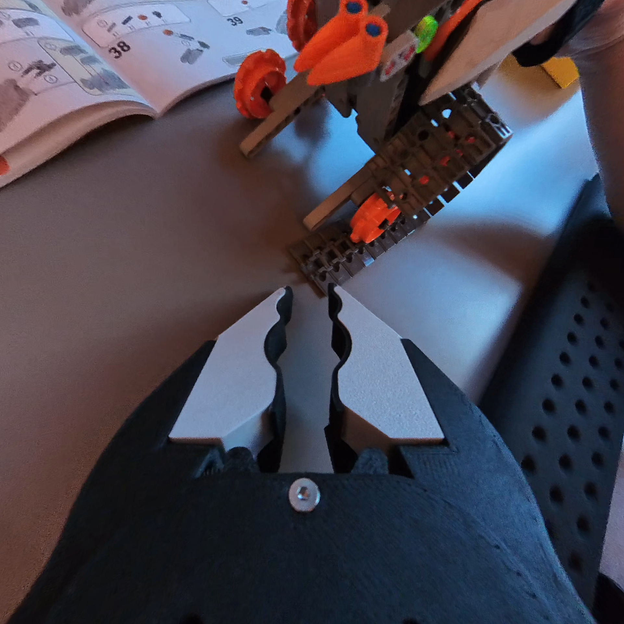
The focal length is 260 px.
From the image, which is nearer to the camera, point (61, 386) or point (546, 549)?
point (546, 549)

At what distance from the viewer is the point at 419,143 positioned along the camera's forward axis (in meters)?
0.129

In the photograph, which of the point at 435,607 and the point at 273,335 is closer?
the point at 435,607

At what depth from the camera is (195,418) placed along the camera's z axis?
0.224 feet

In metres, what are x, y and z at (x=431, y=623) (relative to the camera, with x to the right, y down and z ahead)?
(0.017, 0.044, 0.037)

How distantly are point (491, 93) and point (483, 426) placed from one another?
1.346 feet

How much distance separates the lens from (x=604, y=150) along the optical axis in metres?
0.220

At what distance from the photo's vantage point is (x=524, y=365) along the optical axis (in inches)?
7.08

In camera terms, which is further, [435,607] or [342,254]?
[342,254]

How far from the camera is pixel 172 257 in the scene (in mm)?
142

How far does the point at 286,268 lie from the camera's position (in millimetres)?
162

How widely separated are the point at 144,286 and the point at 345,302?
102 mm

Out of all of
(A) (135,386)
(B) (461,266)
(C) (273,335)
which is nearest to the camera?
(C) (273,335)

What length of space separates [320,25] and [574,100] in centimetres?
49.1

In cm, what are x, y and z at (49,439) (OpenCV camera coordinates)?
(-10.7, 5.2, 10.6)

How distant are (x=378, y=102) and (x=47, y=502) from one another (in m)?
0.222

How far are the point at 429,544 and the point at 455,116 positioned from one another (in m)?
0.162

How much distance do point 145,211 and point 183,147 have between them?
0.052 meters

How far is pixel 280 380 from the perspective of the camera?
79 millimetres

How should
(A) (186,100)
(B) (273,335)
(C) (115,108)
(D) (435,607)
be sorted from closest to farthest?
(D) (435,607) < (B) (273,335) < (C) (115,108) < (A) (186,100)

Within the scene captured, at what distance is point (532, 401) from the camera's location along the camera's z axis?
0.166 meters

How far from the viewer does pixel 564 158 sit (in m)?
0.320

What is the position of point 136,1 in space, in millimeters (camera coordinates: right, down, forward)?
(-117, -207, 175)
